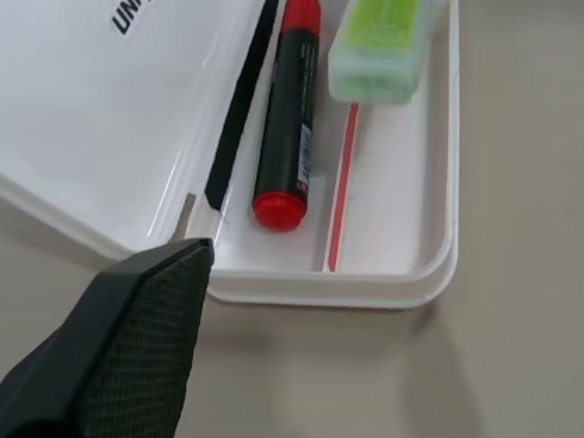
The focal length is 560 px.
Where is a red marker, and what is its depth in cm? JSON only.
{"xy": [286, 111], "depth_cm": 21.1}
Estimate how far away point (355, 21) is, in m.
0.165
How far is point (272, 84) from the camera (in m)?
0.223
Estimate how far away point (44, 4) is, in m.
0.161
